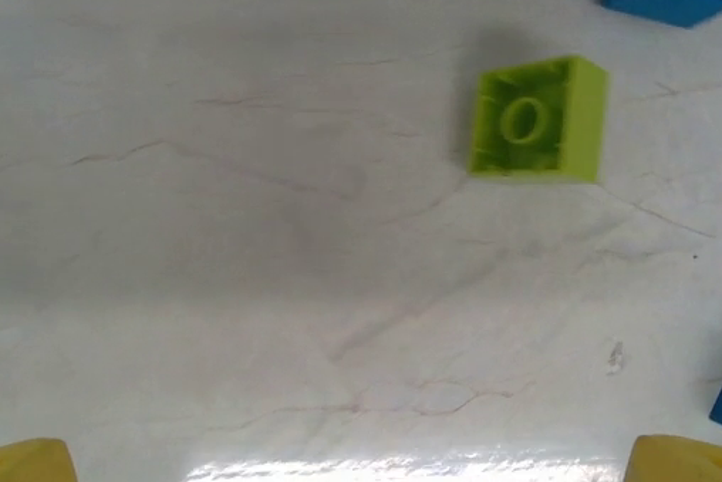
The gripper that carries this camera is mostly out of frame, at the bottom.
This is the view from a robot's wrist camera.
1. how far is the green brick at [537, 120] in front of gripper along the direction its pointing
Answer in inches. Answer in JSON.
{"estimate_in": 3.5}
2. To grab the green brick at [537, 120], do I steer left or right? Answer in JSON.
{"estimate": "right"}
